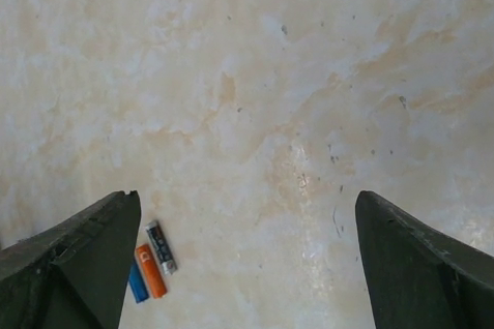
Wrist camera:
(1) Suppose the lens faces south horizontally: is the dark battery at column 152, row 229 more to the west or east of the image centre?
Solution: east
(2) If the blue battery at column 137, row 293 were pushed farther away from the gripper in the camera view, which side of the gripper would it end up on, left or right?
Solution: left
